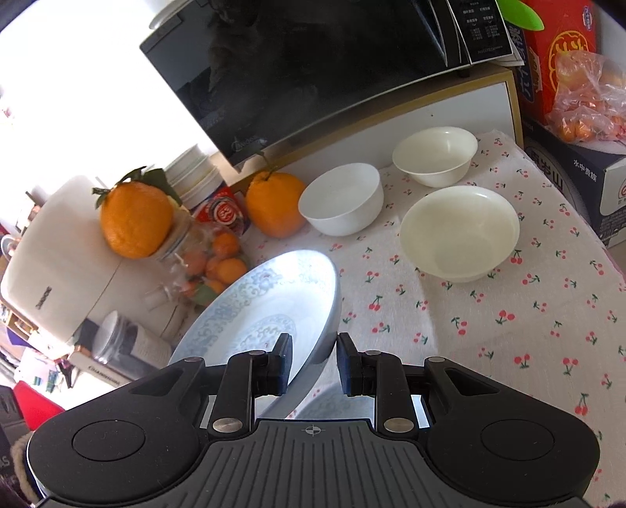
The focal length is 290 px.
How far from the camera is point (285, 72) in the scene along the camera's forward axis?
0.303m

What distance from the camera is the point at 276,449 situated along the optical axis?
1.96 inches

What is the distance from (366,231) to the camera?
1.168 ft

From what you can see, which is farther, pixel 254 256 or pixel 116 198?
pixel 254 256

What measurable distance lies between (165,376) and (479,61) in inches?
17.58

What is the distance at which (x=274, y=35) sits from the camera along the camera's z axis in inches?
10.52

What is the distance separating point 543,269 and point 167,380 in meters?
0.291

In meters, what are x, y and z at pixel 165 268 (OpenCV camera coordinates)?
(-0.200, -0.002, 0.356)

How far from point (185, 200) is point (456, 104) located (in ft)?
1.440

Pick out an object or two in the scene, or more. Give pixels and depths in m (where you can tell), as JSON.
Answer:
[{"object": "bag", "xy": [583, 102]}, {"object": "white bowl", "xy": [341, 199], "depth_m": 0.393}]

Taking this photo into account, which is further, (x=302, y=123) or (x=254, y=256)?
(x=254, y=256)

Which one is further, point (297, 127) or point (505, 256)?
point (297, 127)

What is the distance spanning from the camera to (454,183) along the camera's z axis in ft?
1.090

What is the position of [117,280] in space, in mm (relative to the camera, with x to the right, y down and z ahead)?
(-272, 15, 338)

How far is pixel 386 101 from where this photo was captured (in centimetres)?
38.7

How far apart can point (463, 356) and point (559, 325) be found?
9.1 centimetres

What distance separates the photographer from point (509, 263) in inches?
9.24

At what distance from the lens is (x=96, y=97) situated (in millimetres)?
466
